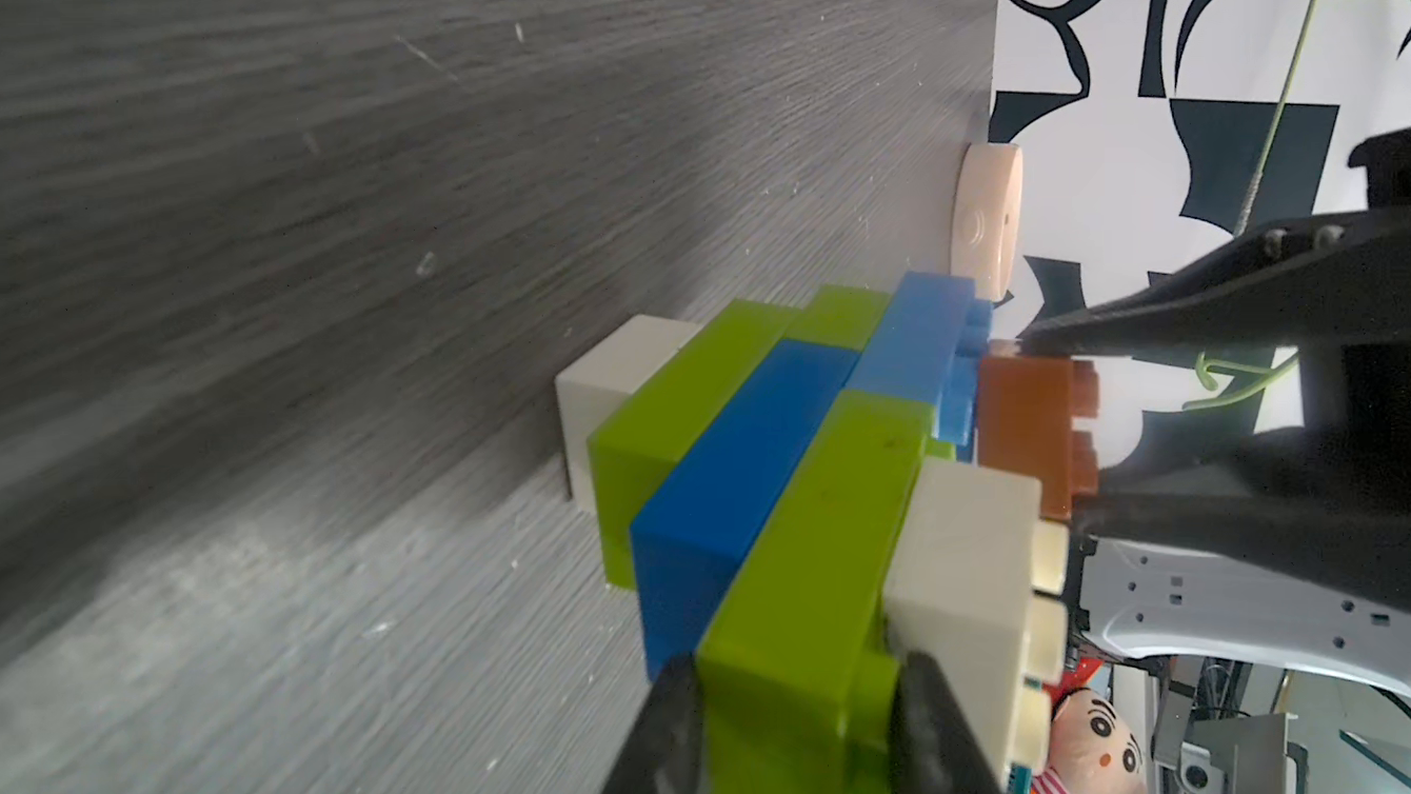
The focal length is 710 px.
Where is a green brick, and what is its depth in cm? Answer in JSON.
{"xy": [637, 447], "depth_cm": 12.1}
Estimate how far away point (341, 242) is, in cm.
9.8
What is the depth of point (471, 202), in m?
0.118
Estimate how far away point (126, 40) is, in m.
0.074
